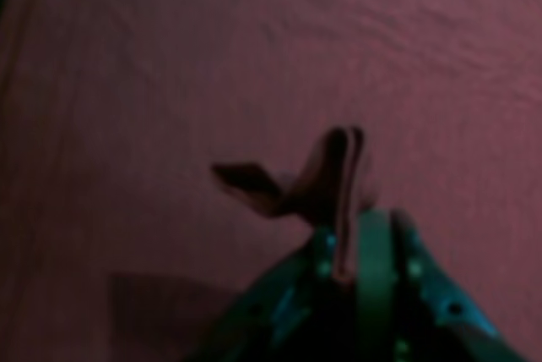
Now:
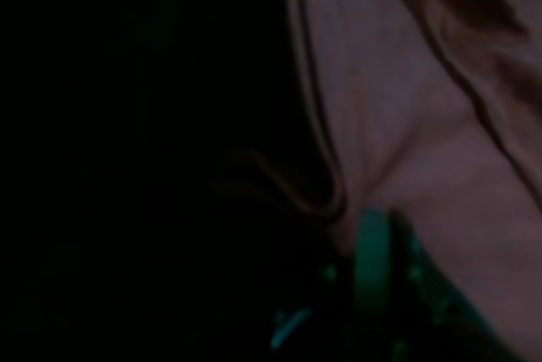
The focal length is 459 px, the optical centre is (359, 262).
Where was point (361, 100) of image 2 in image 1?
out of view
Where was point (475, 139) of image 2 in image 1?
out of view
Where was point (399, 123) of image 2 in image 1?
out of view
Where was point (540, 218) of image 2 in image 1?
out of view
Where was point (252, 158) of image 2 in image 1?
out of view
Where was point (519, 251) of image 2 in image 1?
out of view
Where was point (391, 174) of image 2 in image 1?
out of view
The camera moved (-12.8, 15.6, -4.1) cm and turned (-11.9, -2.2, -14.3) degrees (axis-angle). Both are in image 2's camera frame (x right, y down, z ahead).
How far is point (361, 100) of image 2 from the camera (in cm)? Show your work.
Match in image 1: out of view, so can't triangulate
Depth ≈ 17.6 cm
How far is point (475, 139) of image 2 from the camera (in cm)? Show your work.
Match in image 1: out of view, so can't triangulate
Depth ≈ 20.3 cm
